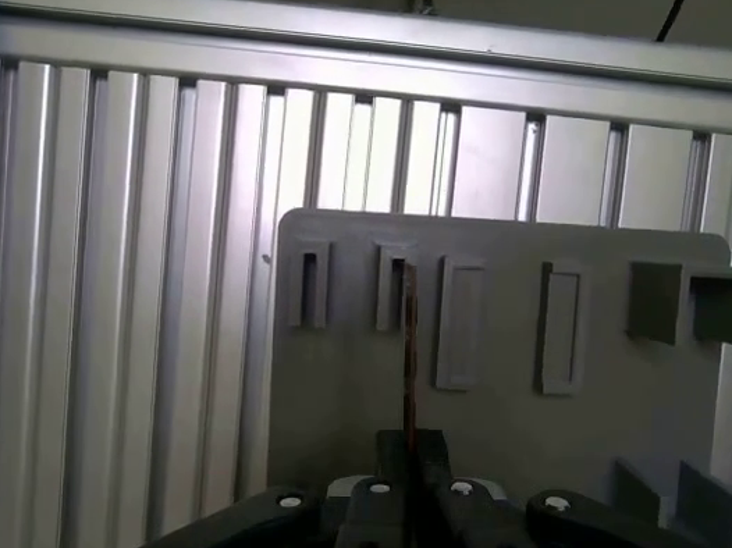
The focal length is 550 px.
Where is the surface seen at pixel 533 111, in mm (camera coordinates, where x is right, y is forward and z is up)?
(77, 253, 74)

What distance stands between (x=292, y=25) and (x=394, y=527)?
218 millimetres

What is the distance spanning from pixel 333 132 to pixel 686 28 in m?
1.06

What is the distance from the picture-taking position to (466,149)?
251mm

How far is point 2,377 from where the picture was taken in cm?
25.0

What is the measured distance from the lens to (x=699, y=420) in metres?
0.26

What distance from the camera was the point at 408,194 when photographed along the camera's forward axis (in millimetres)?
251

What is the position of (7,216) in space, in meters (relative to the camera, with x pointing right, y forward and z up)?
(-0.163, 0.247, 0.026)

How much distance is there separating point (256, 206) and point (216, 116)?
0.04m

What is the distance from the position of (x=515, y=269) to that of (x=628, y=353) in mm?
66

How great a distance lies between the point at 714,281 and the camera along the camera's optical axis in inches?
9.28

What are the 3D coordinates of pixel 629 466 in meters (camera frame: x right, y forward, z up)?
(0.120, 0.247, -0.087)

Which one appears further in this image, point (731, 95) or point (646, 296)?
point (731, 95)

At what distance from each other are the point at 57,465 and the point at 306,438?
4.65 inches

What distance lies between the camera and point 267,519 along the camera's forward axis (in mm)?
102

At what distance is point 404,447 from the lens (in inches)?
5.74

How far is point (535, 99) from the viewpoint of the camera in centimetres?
25.1

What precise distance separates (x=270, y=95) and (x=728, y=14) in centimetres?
113.5

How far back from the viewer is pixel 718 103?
255 millimetres
